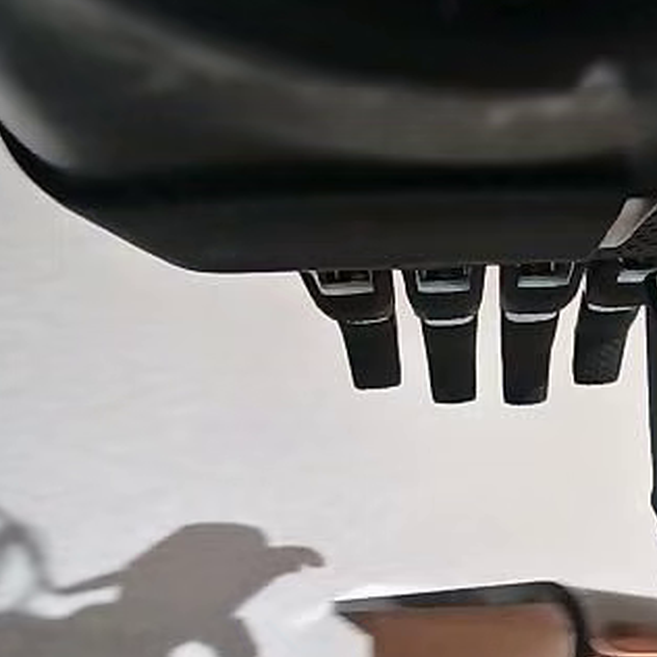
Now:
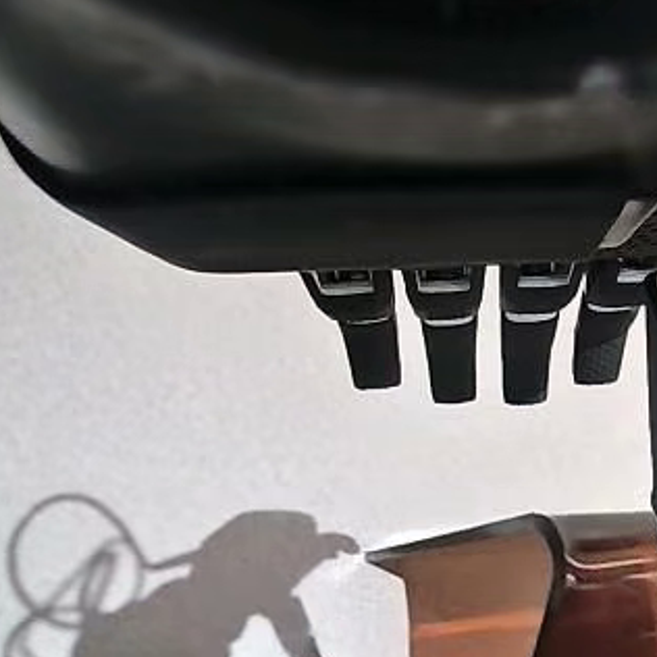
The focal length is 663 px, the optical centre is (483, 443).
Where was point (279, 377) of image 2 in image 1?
[273, 392]
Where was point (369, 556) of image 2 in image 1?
[336, 605]
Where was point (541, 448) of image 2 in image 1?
[538, 515]
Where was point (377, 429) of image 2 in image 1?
[368, 465]
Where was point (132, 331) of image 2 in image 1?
[123, 316]
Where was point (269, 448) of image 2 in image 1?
[247, 465]
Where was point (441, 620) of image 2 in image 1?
out of view
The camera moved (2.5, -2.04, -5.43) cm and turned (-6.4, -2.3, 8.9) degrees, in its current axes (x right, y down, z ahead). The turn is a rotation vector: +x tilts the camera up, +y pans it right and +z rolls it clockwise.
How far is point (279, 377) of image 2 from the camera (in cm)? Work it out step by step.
Match in image 1: (273, 392)
Lens distortion: small
With the camera's turn undone = (273, 392) rotated by (6.4, 2.3, -8.9) degrees = (288, 349)
Shift in y = 349 - 377 = -28 px
Pixels from centre = 349 - 443 = -94 px
Depth = (focal length * move down - pixels from centre * move ahead) / shift = (663 * (-2.04) - (-94) * (-5.43)) / (-28) = (-1352.52 - 510.42) / (-28) = -1862.94 / (-28) = 66.5 cm
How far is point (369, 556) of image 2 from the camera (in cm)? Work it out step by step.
Match in image 1: (336, 605)
Lens distortion: small
With the camera's turn undone = (336, 605) rotated by (6.4, 2.3, -8.9) degrees = (387, 546)
Shift in x = 387 - 369 = 18 px
Pixels from centre = 387 - 483 = -96 px
Depth = (focal length * move right - pixels from centre * move ahead) / shift = (663 * 2.5 - (-96) * (-5.43)) / 18 = (1657.5 - 521.28) / 18 = 1136.22 / 18 = 63.1 cm
